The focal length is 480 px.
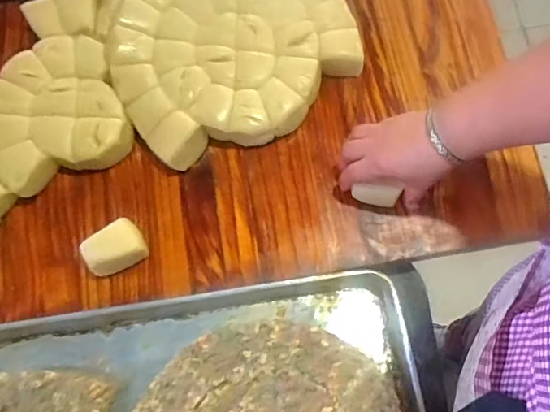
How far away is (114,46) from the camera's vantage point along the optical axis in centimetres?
62.9

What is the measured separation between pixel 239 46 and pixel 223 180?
0.169 metres

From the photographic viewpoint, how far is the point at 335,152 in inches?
24.48

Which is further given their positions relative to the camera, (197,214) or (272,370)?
(197,214)

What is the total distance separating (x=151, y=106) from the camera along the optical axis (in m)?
0.609

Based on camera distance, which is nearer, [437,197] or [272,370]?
[272,370]

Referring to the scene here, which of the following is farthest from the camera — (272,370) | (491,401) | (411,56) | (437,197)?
(411,56)

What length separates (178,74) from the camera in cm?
61.6

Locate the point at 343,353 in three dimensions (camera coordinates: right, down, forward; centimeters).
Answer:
(7.5, 16.2, 52.1)

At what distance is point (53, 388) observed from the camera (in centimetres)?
53.8

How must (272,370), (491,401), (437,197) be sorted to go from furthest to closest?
1. (437,197)
2. (272,370)
3. (491,401)

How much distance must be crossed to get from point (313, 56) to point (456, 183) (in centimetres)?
24.0

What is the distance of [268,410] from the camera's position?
1.679 ft

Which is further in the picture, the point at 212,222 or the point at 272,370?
the point at 212,222

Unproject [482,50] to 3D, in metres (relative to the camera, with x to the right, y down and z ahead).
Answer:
(0.286, -0.214, 0.647)

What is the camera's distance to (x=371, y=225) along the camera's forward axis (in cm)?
58.1

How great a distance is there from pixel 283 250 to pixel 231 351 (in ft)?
0.426

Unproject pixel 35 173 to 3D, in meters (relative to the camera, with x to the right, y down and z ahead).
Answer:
(-0.274, -0.036, 0.601)

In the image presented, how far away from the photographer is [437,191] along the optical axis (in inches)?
23.16

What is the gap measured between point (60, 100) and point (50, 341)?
0.286m

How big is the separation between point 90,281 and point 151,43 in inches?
11.70

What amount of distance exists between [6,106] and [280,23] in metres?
0.343

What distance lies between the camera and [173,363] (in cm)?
53.5
